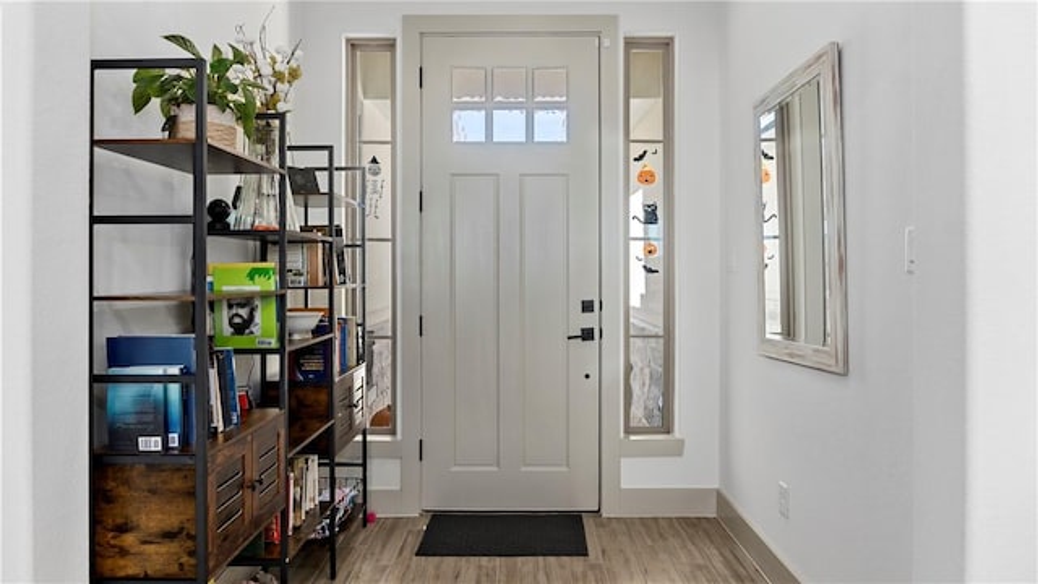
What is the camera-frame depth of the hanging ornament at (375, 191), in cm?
392.2
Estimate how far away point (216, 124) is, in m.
2.05
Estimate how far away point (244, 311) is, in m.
2.44
